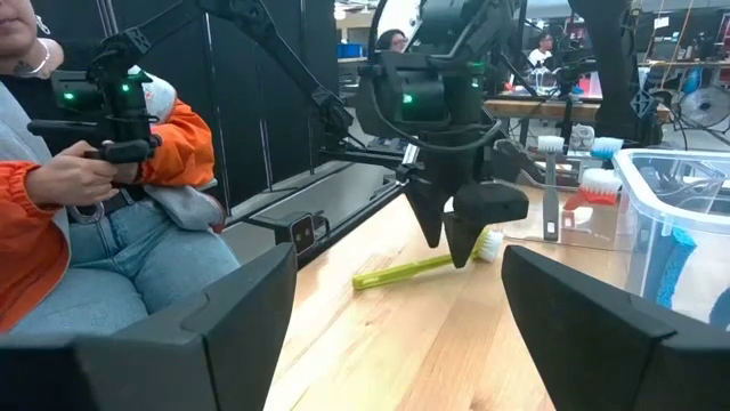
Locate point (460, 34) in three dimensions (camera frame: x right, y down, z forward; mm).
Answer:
(84, -152, 327)

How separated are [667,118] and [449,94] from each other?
0.522m

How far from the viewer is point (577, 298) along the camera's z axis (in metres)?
0.073

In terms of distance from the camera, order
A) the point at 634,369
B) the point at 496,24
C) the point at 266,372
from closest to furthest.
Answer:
1. the point at 634,369
2. the point at 266,372
3. the point at 496,24

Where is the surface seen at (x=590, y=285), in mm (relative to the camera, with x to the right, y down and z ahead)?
(47, 17, 77)

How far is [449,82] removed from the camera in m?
0.337

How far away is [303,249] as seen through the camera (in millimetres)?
489

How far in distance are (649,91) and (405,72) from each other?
49.7 cm

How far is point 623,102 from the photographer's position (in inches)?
23.20

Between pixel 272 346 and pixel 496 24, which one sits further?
pixel 496 24

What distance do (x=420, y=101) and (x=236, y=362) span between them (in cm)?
29.9

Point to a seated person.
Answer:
(69, 195)

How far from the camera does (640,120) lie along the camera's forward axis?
59.7 centimetres

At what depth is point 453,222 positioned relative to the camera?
0.379m

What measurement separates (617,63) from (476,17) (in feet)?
1.269

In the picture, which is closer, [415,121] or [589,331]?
[589,331]

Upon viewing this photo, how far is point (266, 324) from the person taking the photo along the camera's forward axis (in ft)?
0.274

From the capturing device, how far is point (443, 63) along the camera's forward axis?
32.2cm
